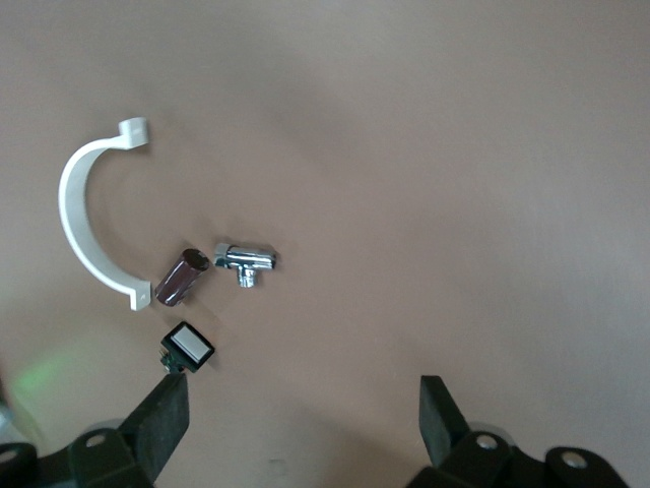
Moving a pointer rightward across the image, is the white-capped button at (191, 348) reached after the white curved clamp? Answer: yes
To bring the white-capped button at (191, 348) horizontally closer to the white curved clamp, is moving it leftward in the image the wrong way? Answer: no
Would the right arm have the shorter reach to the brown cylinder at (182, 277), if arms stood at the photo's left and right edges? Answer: no
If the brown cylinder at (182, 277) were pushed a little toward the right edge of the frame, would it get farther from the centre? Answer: no
